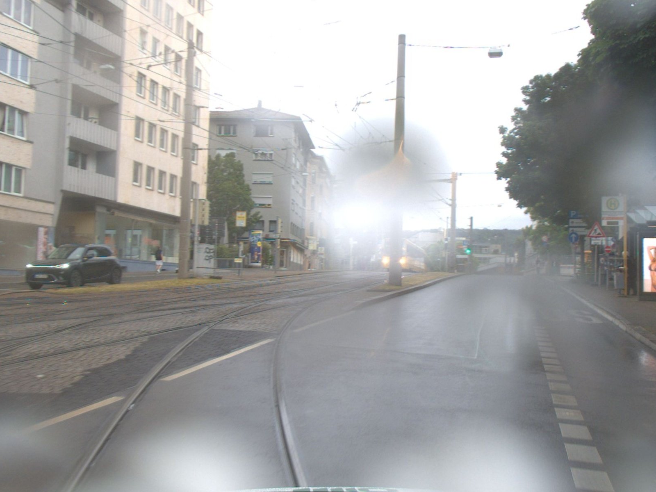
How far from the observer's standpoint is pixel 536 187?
35.4 metres

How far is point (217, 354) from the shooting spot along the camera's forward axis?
9199mm

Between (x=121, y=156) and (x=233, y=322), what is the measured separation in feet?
98.2

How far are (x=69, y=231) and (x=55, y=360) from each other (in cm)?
3405

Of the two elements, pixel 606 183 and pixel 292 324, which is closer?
pixel 292 324

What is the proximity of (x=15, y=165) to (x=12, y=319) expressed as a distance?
21656 mm

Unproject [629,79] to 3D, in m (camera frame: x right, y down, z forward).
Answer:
(5.20, -2.73, 11.54)

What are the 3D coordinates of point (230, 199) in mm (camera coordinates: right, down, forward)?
(-10647, -4836, 72098)

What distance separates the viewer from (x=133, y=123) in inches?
1630

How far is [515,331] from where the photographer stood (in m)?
13.6

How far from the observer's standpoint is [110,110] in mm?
40144

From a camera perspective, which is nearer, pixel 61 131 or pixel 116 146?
pixel 61 131

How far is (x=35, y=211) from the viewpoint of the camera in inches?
1338

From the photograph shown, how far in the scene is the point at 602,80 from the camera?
12697mm

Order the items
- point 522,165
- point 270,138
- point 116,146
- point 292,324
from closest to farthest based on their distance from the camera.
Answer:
point 292,324, point 522,165, point 116,146, point 270,138

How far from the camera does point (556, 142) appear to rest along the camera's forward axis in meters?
33.0

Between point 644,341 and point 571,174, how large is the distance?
2267 cm

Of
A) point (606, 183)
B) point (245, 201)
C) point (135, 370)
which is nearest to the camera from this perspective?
point (135, 370)

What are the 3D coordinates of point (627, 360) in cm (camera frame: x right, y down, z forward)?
(459, 167, 1030)

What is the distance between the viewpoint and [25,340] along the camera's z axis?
1028 cm

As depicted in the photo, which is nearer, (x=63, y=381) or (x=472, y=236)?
(x=63, y=381)

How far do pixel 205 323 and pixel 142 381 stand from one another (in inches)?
220

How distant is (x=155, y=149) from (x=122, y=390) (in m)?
39.1
